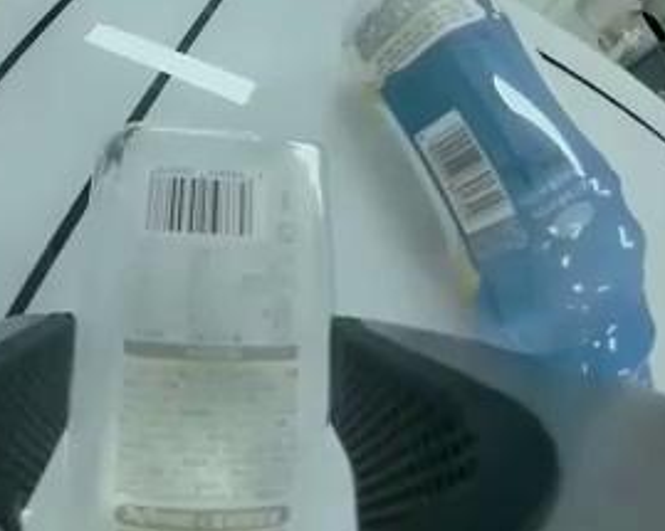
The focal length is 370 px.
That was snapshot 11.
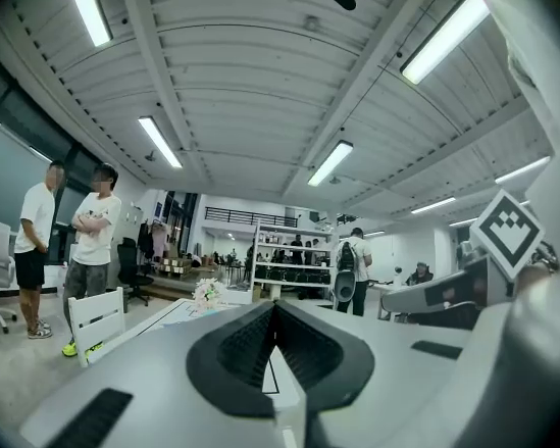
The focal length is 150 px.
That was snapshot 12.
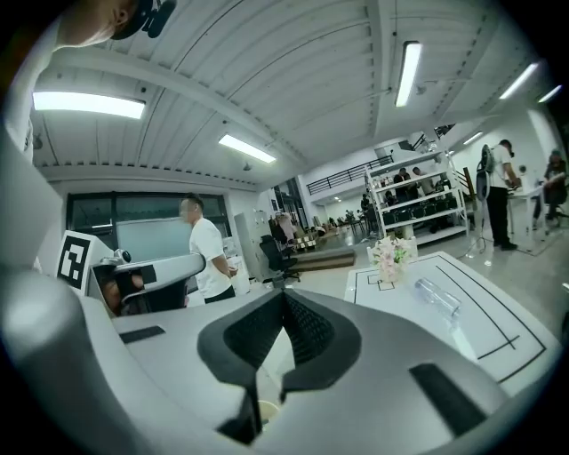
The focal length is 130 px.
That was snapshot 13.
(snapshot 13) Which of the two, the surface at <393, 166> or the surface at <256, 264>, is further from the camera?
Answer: surface at <256, 264>
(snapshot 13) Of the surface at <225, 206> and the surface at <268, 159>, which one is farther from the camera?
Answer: surface at <225, 206>
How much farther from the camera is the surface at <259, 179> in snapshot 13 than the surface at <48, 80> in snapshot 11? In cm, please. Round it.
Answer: 387
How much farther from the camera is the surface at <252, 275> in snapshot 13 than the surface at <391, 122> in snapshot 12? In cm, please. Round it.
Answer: 166
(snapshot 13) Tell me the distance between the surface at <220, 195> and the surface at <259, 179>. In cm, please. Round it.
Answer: 127
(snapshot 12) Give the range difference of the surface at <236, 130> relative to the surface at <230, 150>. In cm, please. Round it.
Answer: -47
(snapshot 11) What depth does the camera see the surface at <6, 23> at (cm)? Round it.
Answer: 12
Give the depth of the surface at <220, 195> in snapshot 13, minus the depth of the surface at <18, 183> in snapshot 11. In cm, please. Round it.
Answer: 343
